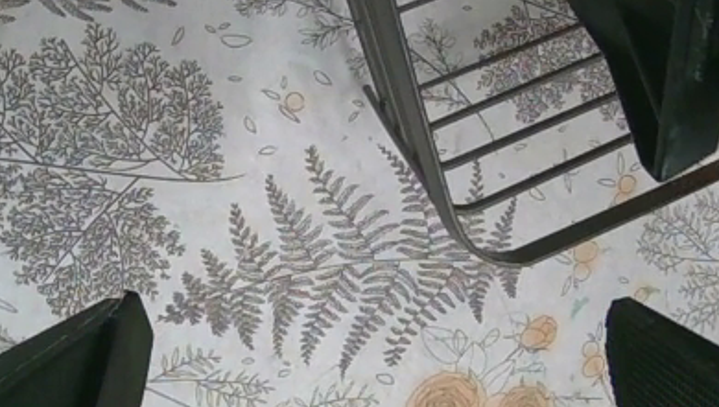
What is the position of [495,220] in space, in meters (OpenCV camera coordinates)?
(0.060, 0.007, 0.349)

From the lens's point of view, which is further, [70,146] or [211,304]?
[211,304]

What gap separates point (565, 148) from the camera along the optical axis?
13.82 inches

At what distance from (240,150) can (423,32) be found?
0.283 ft

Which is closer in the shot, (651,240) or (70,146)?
(70,146)

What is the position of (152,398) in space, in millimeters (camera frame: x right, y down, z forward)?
(-83, 78, 320)

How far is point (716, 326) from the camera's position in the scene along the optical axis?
405mm

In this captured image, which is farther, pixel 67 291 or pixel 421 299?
pixel 421 299

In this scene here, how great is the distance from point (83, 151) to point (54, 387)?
7.70 inches

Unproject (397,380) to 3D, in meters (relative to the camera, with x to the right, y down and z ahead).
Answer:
(0.017, 0.079, 0.353)

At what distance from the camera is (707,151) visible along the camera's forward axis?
0.22m

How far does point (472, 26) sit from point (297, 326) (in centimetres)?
14.3

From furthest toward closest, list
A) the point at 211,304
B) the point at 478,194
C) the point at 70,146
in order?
the point at 478,194
the point at 211,304
the point at 70,146

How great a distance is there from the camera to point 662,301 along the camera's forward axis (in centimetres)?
39.0

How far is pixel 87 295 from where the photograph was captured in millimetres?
302

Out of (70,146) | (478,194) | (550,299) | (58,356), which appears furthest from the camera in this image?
(550,299)

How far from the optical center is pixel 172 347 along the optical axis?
31.7cm

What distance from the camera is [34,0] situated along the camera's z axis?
27.2cm

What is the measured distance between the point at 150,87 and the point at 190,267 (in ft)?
0.23

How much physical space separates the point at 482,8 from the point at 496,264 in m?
0.11

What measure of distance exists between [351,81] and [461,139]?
5.5cm

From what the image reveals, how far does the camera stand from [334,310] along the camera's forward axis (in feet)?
1.10

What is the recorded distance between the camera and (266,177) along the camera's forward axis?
31.2 cm
